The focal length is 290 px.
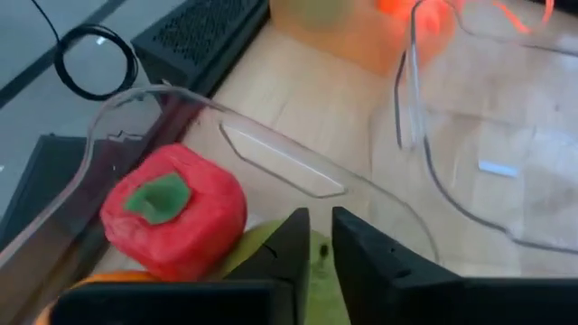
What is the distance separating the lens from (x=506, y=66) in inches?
13.17

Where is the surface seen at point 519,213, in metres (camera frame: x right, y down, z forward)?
(0.200, 0.042, 0.253)

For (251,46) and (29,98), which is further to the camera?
(29,98)

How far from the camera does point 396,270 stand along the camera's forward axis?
6.1cm

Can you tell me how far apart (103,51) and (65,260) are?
4.584 feet

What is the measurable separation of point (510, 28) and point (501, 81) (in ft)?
0.332

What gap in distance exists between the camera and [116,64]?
4.099ft

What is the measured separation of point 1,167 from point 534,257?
1494 mm

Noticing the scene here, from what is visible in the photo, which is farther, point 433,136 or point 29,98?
point 29,98

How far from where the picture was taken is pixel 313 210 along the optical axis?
23.4 cm

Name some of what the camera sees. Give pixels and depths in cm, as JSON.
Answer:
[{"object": "red pepper", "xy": [173, 208], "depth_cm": 14.1}]

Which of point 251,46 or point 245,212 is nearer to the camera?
point 245,212

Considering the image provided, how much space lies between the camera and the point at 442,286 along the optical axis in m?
0.040

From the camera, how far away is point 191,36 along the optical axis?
282 mm

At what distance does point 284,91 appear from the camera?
283mm

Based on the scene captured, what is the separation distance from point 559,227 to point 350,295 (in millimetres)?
274

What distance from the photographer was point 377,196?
246 millimetres

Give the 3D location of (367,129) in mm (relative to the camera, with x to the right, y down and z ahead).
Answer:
(71, -34, 275)
